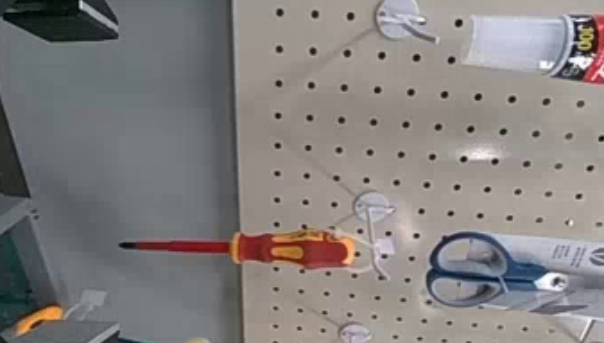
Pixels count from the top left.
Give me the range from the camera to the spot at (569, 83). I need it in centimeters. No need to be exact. Approx. 32 centimeters
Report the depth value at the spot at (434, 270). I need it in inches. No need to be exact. Approx. 12 inches
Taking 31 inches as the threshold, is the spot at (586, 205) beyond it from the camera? No
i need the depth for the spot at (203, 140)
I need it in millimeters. Approx. 407 millimeters
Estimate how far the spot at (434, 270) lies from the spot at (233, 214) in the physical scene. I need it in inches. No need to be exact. Approx. 9 inches
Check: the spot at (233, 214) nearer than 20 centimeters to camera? No
